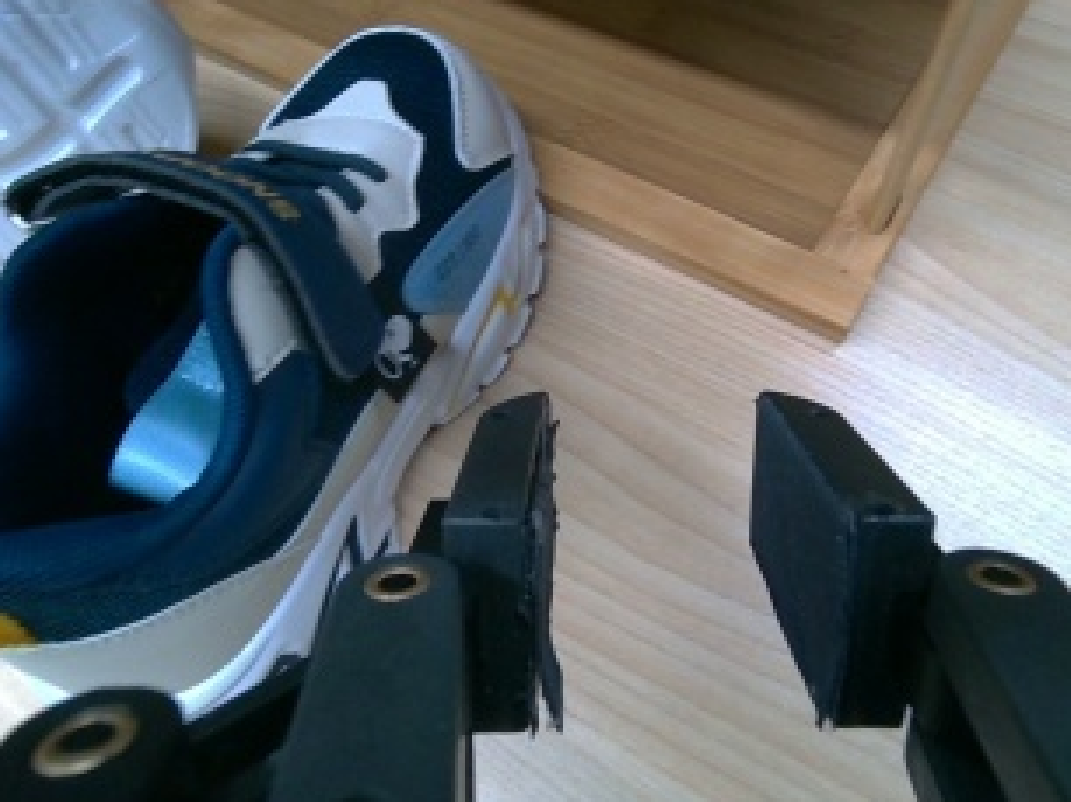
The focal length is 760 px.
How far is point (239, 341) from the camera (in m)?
0.147
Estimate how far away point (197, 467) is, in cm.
16.6
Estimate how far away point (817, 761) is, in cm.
18.6
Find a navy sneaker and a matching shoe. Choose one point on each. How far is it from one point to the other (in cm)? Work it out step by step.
Navy sneaker: at (264, 309), depth ~ 15.2 cm
Matching shoe: at (19, 71), depth ~ 21.5 cm
Difference in the image plane ~ 12.4 cm
Depth difference = 21.5 - 15.2 = 6.3 cm
Total distance = sqrt(difference in the image plane**2 + depth difference**2) = sqrt(12.4**2 + 6.3**2) = 13.9 cm
